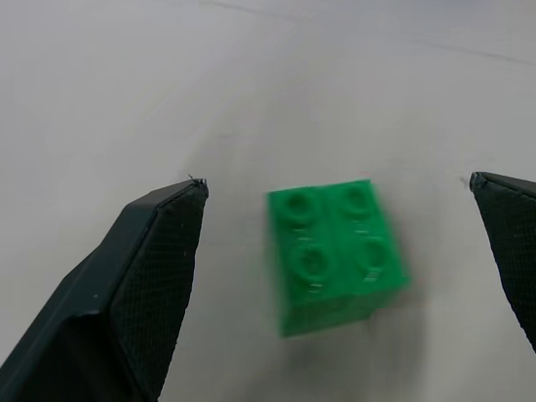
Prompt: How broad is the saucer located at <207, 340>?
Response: Not in view

